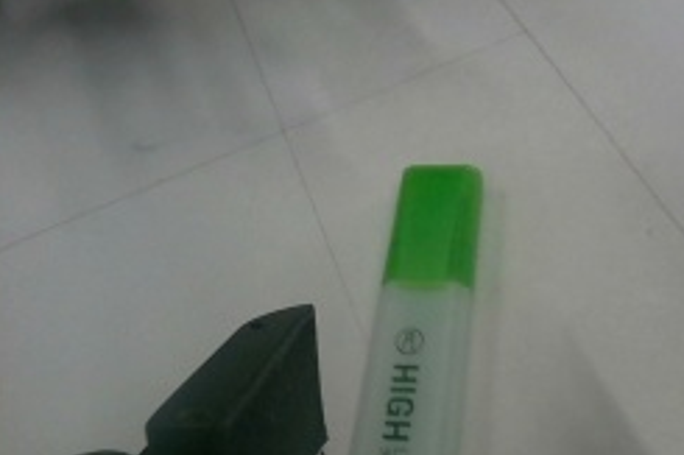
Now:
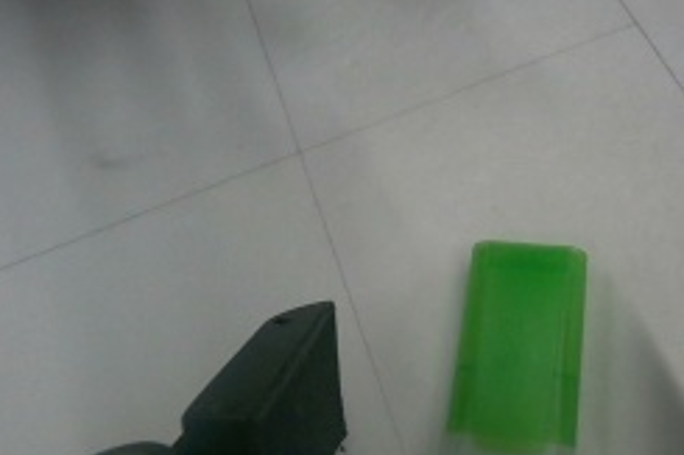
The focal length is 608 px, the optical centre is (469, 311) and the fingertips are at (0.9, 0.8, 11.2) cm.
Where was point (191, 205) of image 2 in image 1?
[203, 172]
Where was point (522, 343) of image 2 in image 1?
[431, 223]
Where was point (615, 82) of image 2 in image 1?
[510, 69]
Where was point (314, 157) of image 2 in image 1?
[294, 134]
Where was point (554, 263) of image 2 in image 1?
[454, 174]
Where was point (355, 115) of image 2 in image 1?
[325, 103]
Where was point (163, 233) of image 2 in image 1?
[182, 192]
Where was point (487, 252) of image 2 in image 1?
[410, 172]
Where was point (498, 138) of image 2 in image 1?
[426, 111]
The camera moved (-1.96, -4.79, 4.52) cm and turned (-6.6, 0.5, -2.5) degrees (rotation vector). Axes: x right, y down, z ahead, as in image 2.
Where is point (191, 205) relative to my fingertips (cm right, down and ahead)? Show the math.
Match in image 1: (203, 172)
Lens distortion: small
Corrected for the turn = (203, 172) rotated by (6.6, -0.5, 2.5) degrees = (195, 83)
Shift in y = 83 - 205 = -122 px
Pixels from centre = 83 - 311 = -228 px
Depth = (focal length * move down - pixels from centre * move ahead) / shift = (608 * (-4.79) - (-228) * 4.52) / (-122) = (-2912.32 - (-1030.56)) / (-122) = -1881.76 / (-122) = 15.4 cm
Right of the camera = (x - centre x) * depth / focal length = (191 - 469) * 15.4 / 608 = -7.0 cm
Down from the camera = (y - centre y) * depth / focal length = (205 - 311) * 15.4 / 608 = -2.7 cm
From the fingertips = (right, down, depth) - fingertips = (-7.0, -2.7, 15.4) - (0.9, 0.8, 11.2) = (-7.9, -3.5, 4.2) cm
Between the fingers? no
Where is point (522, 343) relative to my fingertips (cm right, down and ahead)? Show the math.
Match in image 1: (431, 223)
Lens distortion: small
Corrected for the turn = (431, 223) rotated by (6.6, -0.5, 2.5) degrees = (430, 148)
Shift in y = 148 - 343 = -195 px
Pixels from centre = 148 - 311 = -163 px
Depth = (focal length * move down - pixels from centre * move ahead) / shift = (608 * (-4.79) - (-163) * 4.52) / (-195) = (-2912.32 - (-736.76)) / (-195) = -2175.56 / (-195) = 11.2 cm
Right of the camera = (x - centre x) * depth / focal length = (522 - 469) * 11.2 / 608 = 1.0 cm
Down from the camera = (y - centre y) * depth / focal length = (343 - 311) * 11.2 / 608 = 0.6 cm
From the fingertips = (right, down, depth) - fingertips = (1.0, 0.6, 11.2) - (0.9, 0.8, 11.2) = (0.1, -0.2, 0.0) cm
Between the fingers? yes
